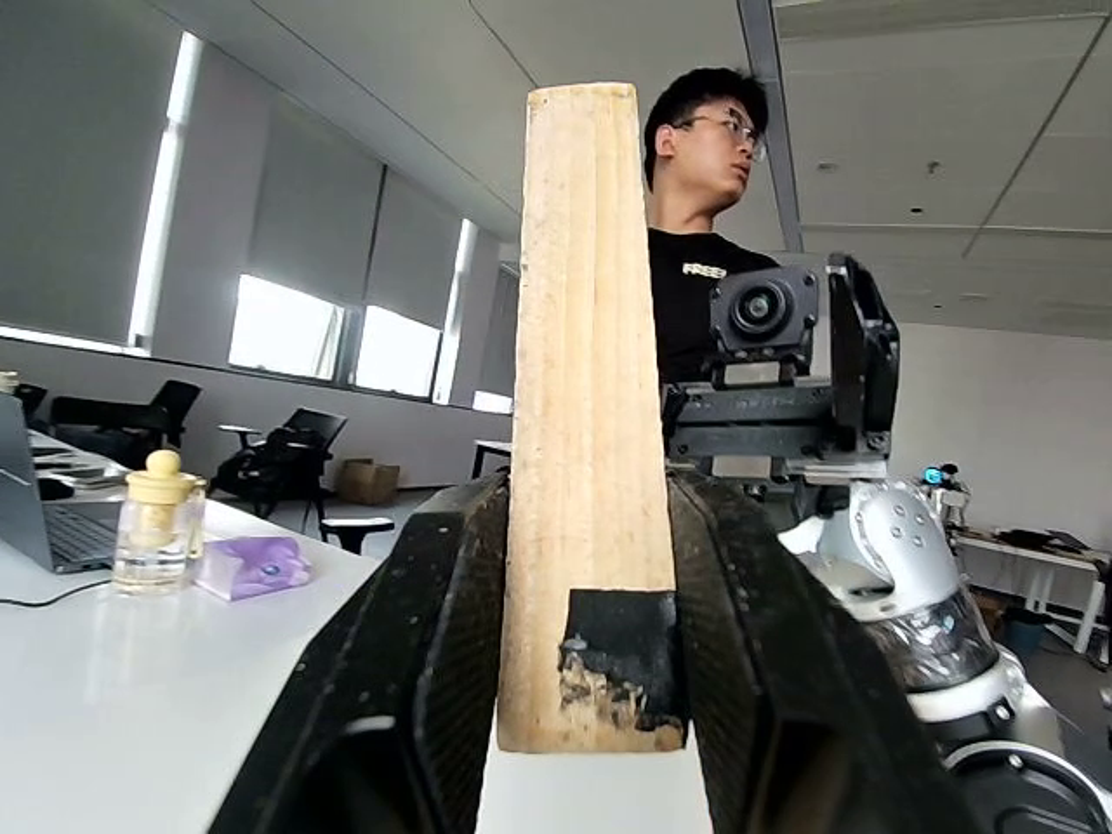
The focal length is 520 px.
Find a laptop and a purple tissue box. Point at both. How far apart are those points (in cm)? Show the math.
Laptop: pixel (87, 539), depth ≈ 78.6 cm
Purple tissue box: pixel (252, 565), depth ≈ 74.4 cm
Gap across the image ≈ 27.5 cm
Depth gap = 78.6 - 74.4 = 4.2 cm
Distance = √(gap across the image² + depth gap²) = √(27.5² + 4.2²) = 27.8 cm
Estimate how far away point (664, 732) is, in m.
0.073
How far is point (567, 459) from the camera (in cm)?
9.1
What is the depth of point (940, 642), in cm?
22.9
